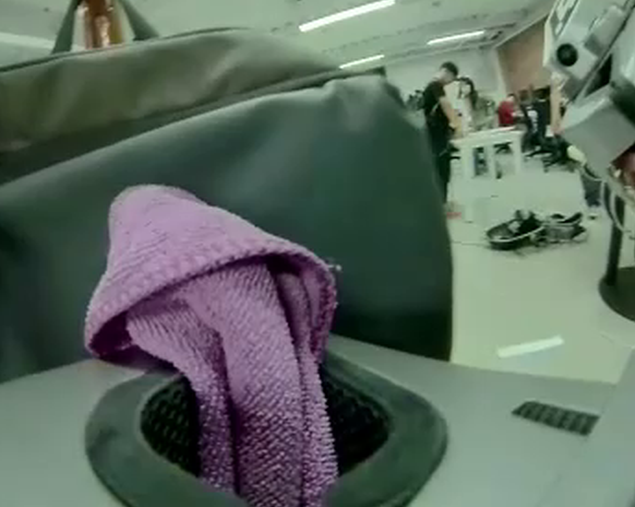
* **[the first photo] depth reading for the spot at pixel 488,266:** 6.7 feet
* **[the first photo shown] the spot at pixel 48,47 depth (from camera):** 2.4 feet
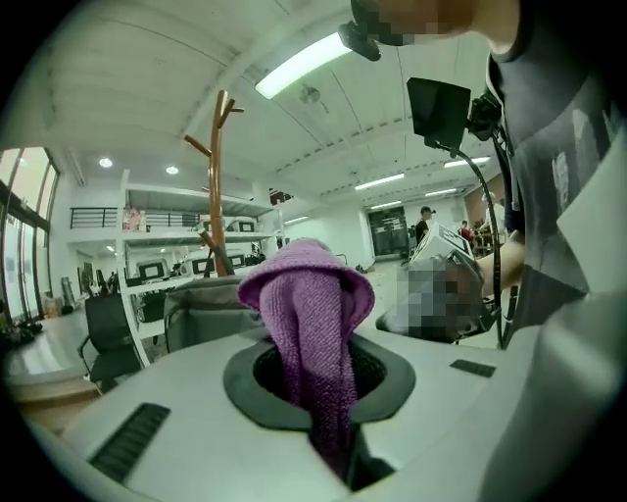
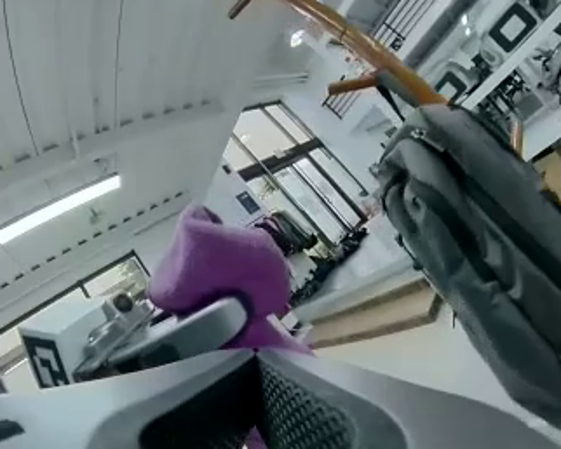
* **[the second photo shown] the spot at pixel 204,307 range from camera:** 0.8 feet
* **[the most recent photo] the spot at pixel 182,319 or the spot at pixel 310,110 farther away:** the spot at pixel 310,110
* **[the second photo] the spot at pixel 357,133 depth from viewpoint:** 6.7 feet
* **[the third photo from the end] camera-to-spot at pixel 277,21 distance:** 10.2 feet
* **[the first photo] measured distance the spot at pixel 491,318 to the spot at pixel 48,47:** 9.2 feet
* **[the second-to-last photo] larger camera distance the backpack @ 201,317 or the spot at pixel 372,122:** the spot at pixel 372,122
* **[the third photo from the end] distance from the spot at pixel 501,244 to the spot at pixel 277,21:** 12.9 feet
